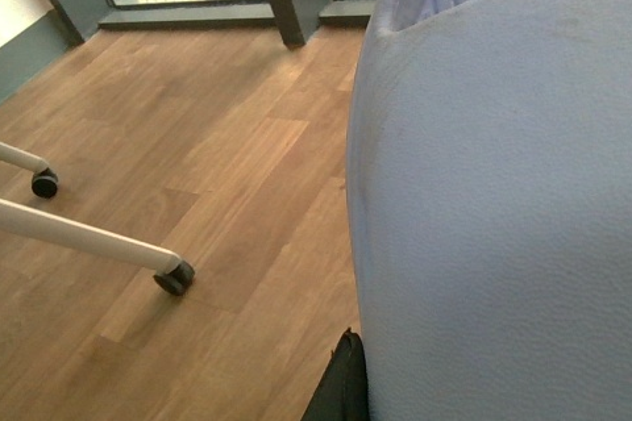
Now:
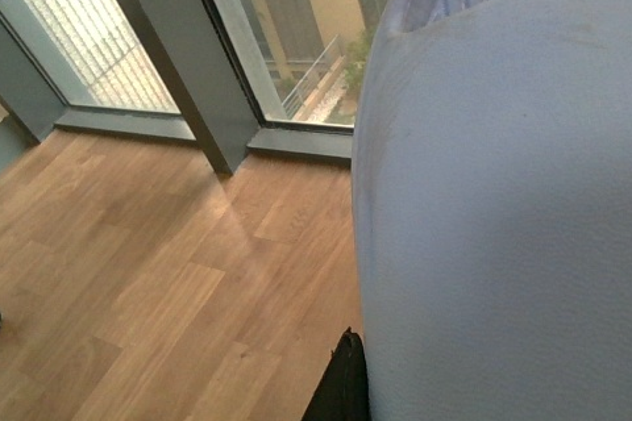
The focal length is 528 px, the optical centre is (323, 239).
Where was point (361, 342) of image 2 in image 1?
on the gripper
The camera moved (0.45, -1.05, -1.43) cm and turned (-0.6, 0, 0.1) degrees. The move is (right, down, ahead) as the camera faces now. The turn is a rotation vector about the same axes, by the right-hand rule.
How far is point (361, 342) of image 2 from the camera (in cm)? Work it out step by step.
Match in image 1: it moves with the camera, so can't triangulate
Depth by eye ≈ 8.3 cm
